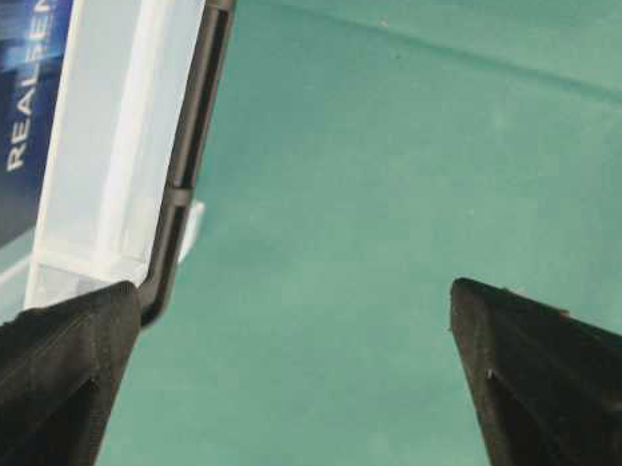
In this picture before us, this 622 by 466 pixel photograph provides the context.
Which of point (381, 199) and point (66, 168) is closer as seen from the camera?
point (66, 168)

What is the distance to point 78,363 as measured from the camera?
5.05 inches

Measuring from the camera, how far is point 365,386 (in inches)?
15.35

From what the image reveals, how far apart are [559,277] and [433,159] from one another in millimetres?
73

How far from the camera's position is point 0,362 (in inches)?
4.20

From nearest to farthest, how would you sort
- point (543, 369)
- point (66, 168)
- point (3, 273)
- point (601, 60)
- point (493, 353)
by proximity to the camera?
1. point (543, 369)
2. point (493, 353)
3. point (66, 168)
4. point (3, 273)
5. point (601, 60)

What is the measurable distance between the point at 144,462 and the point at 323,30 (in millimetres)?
219

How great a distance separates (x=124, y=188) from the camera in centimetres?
20.5

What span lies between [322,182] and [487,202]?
0.069 metres

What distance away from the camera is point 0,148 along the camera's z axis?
0.909 ft

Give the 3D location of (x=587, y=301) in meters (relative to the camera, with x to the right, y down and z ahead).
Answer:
(0.117, 0.029, 0.367)

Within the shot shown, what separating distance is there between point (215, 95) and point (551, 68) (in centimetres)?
14.9

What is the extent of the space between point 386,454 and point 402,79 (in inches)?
6.70

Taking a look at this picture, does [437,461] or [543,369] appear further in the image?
[437,461]

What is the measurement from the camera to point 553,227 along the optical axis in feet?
1.184

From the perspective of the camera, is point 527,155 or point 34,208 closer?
point 34,208

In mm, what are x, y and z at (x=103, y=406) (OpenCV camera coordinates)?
(-34, 28, 141)

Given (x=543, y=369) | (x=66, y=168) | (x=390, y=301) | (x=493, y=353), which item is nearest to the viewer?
(x=543, y=369)

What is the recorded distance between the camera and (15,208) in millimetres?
305

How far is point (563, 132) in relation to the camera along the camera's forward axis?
1.149ft

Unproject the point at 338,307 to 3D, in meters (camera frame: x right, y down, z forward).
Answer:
(0.012, 0.033, 0.381)

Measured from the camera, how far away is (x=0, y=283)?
0.963ft

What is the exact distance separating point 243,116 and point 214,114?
0.041 ft
